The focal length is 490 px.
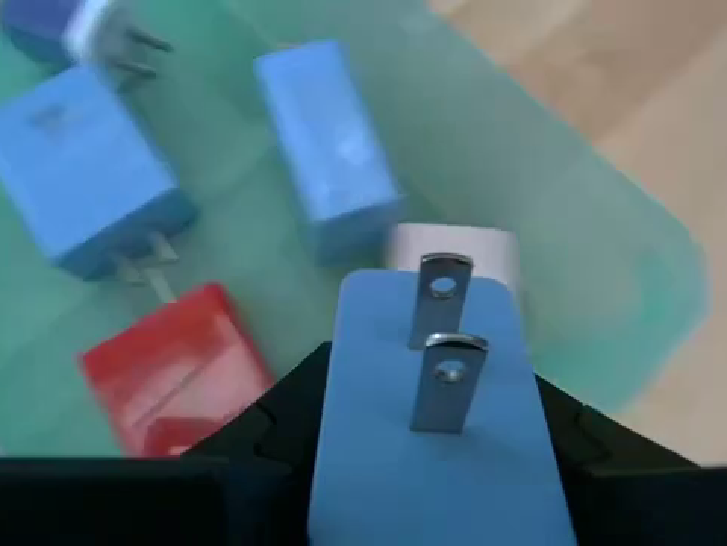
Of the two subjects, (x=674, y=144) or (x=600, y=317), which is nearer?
(x=600, y=317)

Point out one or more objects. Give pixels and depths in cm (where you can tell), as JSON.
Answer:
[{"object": "red block", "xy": [176, 372]}, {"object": "white block", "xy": [486, 247], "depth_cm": 14.8}, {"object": "blue plug-type block", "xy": [433, 425], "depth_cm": 5.9}]

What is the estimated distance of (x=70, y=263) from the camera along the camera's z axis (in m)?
0.15

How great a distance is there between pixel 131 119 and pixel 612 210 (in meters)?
0.18

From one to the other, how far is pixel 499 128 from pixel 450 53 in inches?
1.55

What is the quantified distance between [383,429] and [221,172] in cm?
15.0

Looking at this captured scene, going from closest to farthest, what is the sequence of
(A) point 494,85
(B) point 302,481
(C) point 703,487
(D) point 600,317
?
(C) point 703,487, (B) point 302,481, (D) point 600,317, (A) point 494,85

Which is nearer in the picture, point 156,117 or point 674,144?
point 156,117

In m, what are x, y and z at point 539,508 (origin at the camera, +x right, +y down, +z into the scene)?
(0.020, 0.026, 0.055)

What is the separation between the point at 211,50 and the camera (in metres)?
0.20

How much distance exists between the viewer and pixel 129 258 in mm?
170

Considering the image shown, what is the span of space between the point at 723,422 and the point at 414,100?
170 millimetres

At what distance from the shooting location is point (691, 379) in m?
0.18

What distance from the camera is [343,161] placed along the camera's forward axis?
0.14 meters

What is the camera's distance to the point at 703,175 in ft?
0.68

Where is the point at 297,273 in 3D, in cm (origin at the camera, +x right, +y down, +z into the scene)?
(-2.4, 0.0, 17.9)

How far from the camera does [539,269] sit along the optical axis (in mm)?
189

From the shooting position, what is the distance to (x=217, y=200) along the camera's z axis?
18.3 centimetres
